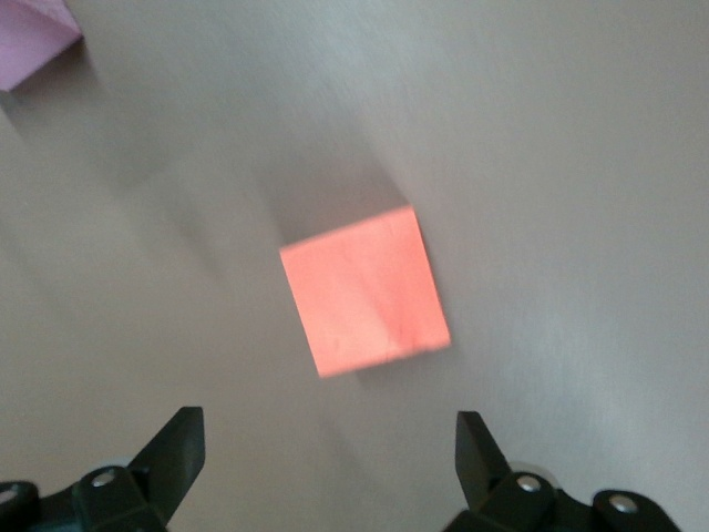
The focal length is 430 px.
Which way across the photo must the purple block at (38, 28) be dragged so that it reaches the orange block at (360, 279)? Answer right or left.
right
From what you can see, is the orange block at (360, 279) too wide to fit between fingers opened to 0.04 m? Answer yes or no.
yes
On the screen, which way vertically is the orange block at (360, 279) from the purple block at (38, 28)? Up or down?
down
